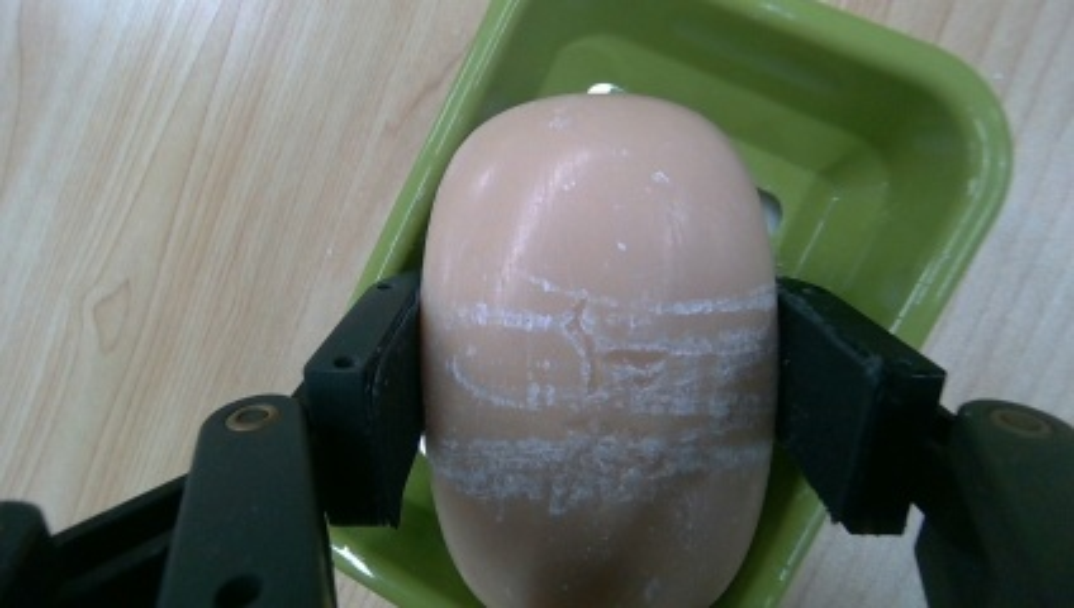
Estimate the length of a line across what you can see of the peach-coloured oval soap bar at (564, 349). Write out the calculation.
Actual span ≈ 4.8 cm
Endpoints: (424, 349), (773, 349)
Span in the image = 773 - 424 = 349 px
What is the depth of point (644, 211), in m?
0.068
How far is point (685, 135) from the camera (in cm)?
7.3
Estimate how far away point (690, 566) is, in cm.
7.6
